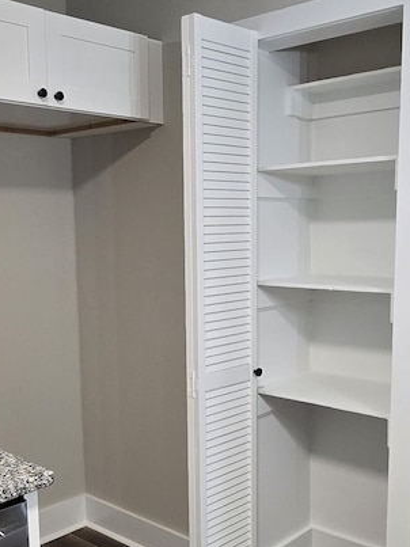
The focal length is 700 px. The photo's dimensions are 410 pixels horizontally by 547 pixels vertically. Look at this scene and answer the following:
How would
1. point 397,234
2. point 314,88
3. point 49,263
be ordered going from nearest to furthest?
point 397,234
point 314,88
point 49,263

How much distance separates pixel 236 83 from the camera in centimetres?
250

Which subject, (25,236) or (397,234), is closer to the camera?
(397,234)

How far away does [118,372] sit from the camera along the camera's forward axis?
10.6 ft

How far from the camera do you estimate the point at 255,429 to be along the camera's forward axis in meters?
2.64

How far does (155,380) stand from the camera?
10.1 feet

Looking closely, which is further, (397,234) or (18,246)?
(18,246)

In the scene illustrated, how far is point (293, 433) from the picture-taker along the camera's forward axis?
2922 mm

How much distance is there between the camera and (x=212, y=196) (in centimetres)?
242

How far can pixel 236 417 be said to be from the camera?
8.42 feet

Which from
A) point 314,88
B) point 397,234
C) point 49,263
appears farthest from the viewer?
point 49,263

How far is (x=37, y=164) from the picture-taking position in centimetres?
319

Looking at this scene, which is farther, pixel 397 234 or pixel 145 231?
pixel 145 231

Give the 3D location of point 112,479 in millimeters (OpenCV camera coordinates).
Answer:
(-455, 1009, 3319)

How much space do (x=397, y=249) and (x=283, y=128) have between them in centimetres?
77

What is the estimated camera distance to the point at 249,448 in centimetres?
262

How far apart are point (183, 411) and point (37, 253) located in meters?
1.00

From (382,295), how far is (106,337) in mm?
1285

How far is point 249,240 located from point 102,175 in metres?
0.93

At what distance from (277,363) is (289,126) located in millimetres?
935

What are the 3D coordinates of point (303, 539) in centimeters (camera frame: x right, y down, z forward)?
(43, 118, 301)

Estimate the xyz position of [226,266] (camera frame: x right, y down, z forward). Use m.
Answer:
(0.07, -0.02, 2.50)

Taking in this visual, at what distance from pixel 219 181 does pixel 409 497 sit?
124cm
